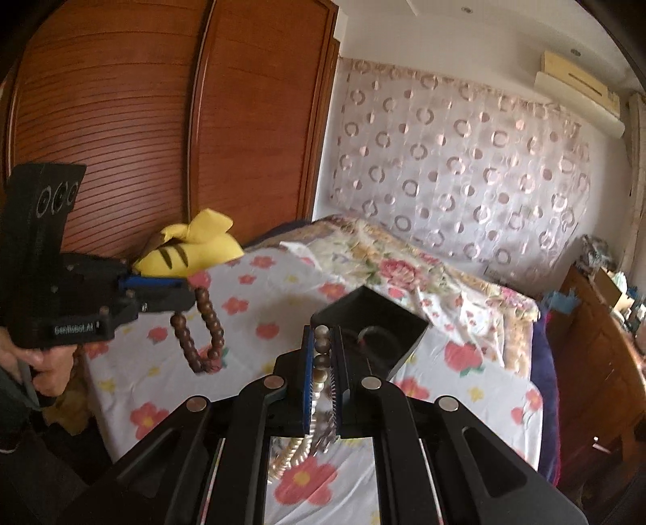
Distance of the spot at (x=443, y=114) from the lens? I need it in m. Just the number.
=> 1.51
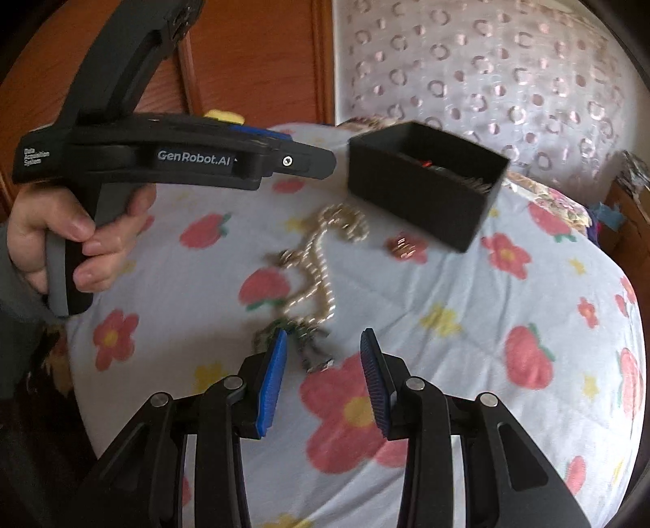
Distance of the spot at (x=118, y=208) from the lens? I need it in m. Just the number.
=> 0.10
